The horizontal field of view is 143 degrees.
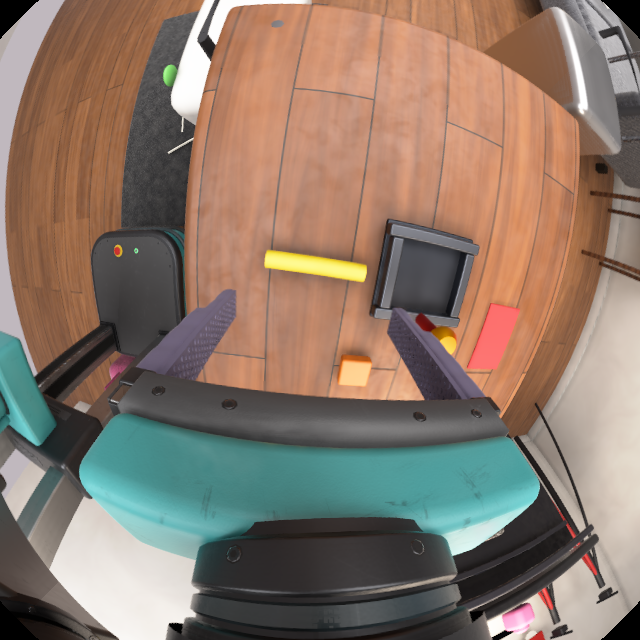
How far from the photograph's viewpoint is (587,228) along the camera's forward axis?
3.237ft

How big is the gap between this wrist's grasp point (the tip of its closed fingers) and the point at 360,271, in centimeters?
11.5

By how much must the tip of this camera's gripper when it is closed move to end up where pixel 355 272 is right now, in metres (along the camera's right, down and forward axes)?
(0.047, -0.049, 0.089)

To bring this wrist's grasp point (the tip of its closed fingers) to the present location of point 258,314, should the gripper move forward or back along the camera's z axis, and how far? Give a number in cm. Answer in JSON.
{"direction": "forward", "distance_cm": 12.9}

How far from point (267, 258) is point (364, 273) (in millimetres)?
115

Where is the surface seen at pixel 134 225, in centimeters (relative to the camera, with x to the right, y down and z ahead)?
(-89.3, -45.5, 95.3)

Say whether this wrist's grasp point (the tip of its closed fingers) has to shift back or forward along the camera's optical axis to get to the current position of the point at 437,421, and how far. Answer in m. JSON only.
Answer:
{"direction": "back", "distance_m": 0.137}

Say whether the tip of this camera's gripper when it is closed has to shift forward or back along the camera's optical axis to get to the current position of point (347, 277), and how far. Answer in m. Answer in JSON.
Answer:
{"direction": "forward", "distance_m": 0.094}

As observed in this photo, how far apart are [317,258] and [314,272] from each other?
0.056 feet

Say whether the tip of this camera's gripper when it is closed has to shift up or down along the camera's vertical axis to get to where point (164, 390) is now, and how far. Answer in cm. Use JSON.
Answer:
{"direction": "down", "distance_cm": 2.8}

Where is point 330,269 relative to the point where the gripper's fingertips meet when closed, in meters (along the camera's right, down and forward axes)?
(0.017, -0.052, 0.087)

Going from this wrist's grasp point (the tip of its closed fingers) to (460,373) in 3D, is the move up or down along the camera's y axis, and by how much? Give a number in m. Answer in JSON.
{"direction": "down", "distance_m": 0.035}

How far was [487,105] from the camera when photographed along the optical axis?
8.63 inches

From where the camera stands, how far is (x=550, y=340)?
4.314 feet

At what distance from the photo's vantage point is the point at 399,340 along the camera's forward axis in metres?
0.19

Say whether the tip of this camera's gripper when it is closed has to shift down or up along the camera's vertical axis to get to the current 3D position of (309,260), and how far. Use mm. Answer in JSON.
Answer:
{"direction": "up", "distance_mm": 62}

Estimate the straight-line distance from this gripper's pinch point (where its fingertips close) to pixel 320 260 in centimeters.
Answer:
10.6

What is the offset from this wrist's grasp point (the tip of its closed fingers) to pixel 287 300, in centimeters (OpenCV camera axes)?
(-3.8, -1.9, 12.3)

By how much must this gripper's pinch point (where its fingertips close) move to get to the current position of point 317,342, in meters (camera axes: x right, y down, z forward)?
(0.001, 0.038, 0.149)
